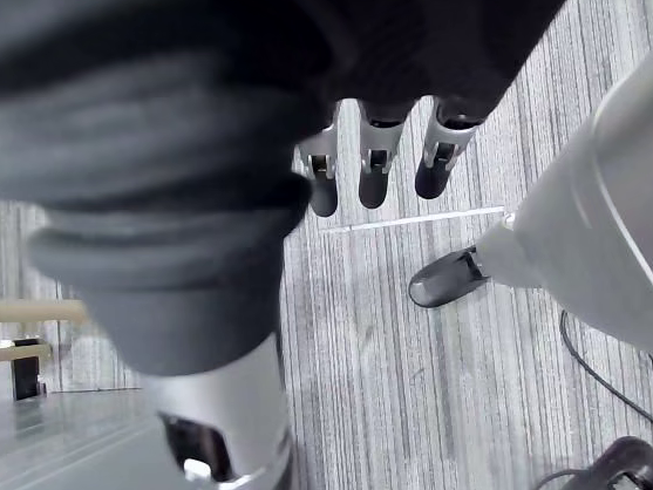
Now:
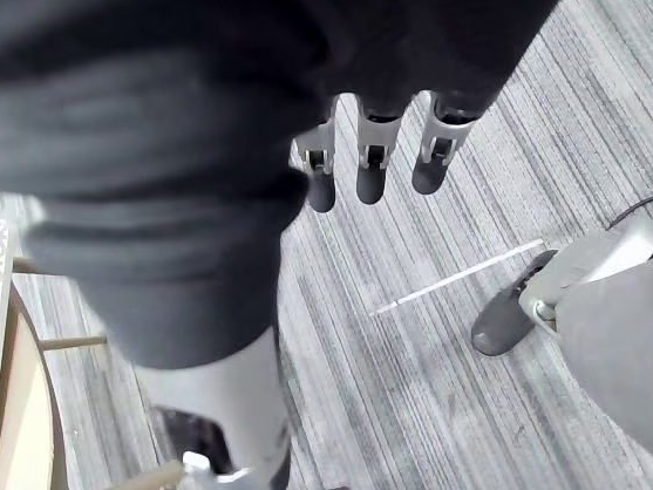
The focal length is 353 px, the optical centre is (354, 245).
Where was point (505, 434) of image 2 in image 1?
[406, 371]
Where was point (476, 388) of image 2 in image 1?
[395, 326]
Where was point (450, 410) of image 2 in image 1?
[365, 339]
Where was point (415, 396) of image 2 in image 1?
[338, 319]
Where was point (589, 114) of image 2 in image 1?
[590, 101]
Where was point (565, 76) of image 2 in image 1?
[584, 55]
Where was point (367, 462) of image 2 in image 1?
hidden
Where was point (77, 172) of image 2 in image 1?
on the gripper
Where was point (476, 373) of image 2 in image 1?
[400, 313]
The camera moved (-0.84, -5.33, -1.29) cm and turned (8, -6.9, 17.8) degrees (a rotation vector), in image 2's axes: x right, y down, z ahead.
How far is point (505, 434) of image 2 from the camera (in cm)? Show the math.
In image 1: (406, 371)
Lens distortion: small
With the camera's turn undone = (406, 371) rotated by (-8, 6.9, -17.8) degrees = (502, 403)
Parallax in y = 403 - 434 = -31 px
Pixels from centre = 403 - 245 = 158 px
Depth = (focal length * move down - pixels from centre * move ahead) / parallax = (353 * (-5.33) - 158 * (-1.29)) / (-31) = (-1881.49 - (-203.82)) / (-31) = -1677.67 / (-31) = 54.1 cm
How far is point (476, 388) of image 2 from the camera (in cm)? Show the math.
In image 1: (395, 326)
Lens distortion: small
With the camera's turn undone = (395, 326) rotated by (-8, 6.9, -17.8) degrees = (473, 357)
Parallax in y = 357 - 388 = -31 px
Pixels from centre = 357 - 245 = 112 px
Depth = (focal length * move down - pixels from centre * move ahead) / parallax = (353 * (-5.33) - 112 * (-1.29)) / (-31) = (-1881.49 - (-144.48)) / (-31) = -1737.01 / (-31) = 56.0 cm
